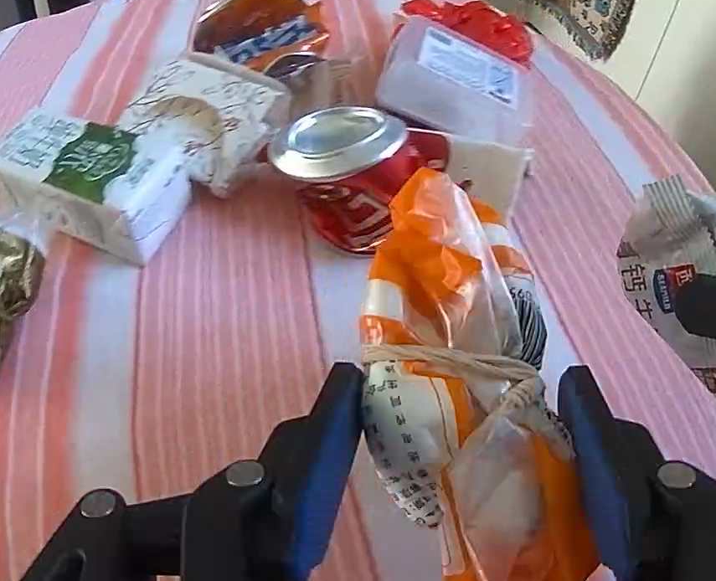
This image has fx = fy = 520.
Estimate the distance between the camera and the point at (356, 389). Tell me briefly.

Roughly 10.7 cm from the viewpoint.

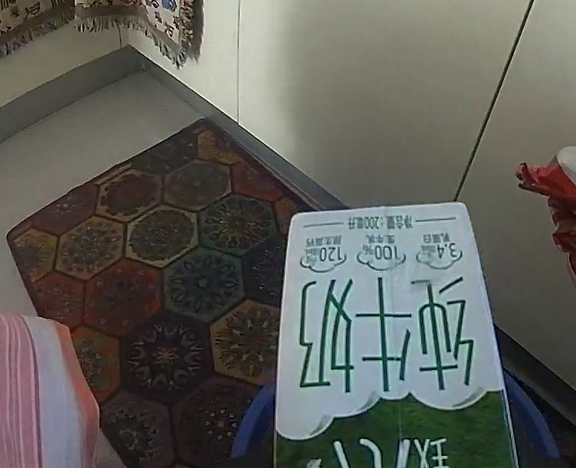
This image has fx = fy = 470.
Estimate the distance between the camera and the point at (250, 55). Tell me briefly.

Roughly 68.9 cm from the viewpoint.

